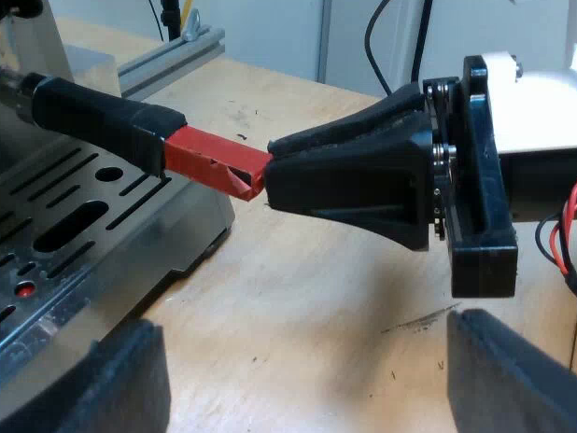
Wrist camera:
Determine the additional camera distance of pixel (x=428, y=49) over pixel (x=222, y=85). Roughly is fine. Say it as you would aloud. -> sixty-five centimetres
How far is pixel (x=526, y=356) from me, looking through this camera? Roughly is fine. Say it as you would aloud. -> nine centimetres
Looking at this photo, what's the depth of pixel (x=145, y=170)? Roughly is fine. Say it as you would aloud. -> twenty-seven centimetres
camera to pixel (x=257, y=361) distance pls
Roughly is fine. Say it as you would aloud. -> thirty-four centimetres
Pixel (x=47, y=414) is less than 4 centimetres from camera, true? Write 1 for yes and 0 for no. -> 0
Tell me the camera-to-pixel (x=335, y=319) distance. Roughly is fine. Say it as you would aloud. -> thirty-seven centimetres
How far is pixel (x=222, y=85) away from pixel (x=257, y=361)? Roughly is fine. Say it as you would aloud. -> forty centimetres
